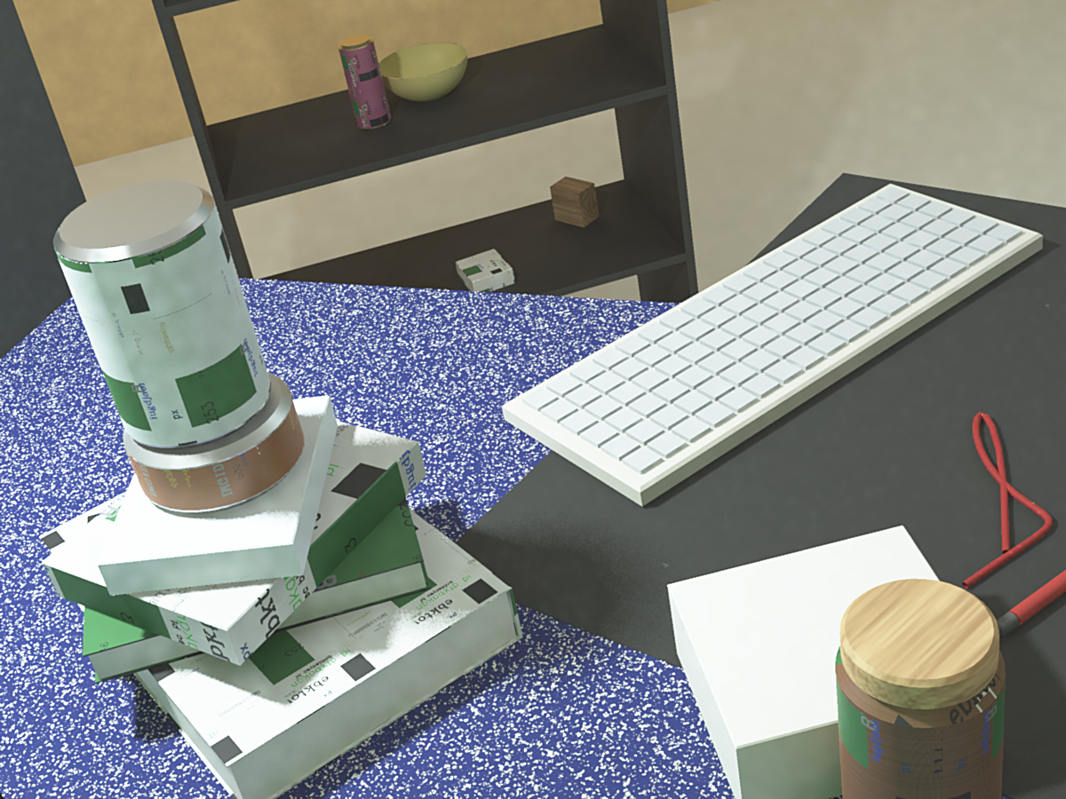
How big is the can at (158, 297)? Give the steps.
Actual size ≈ 12.7 cm
Opposite edges: (121, 187), (207, 443)
Size in pixels = √((207 - 121)² + (443 - 187)²) = 270 px
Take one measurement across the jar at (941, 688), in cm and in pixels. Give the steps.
Actual size ≈ 6.0 cm
Opposite edges: (836, 688), (1004, 688)
Size in pixels = 1004 - 836 = 168 px
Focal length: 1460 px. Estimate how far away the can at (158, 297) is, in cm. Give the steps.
Depth = focal length × actual size / size in pixels = 1460 × 12.7 / 270 = 68.7 cm
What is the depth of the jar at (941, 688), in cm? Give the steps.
Depth = focal length × actual size / size in pixels = 1460 × 6.0 / 168 = 52.1 cm
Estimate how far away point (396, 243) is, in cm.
251.5
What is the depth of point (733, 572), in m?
0.694
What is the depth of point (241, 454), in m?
0.695
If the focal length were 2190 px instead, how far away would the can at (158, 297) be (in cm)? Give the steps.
Depth = focal length × actual size / size in pixels = 2190 × 12.7 / 270 = 103.0 cm
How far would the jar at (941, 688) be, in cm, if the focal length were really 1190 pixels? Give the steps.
Depth = focal length × actual size / size in pixels = 1190 × 6.0 / 168 = 42.5 cm
